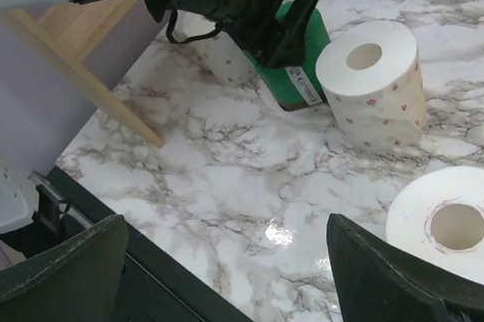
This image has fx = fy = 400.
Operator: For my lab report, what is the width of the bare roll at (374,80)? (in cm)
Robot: 10.4 cm
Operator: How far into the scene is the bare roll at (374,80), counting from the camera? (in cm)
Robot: 40.7 cm
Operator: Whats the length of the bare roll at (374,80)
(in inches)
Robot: 6.0 in
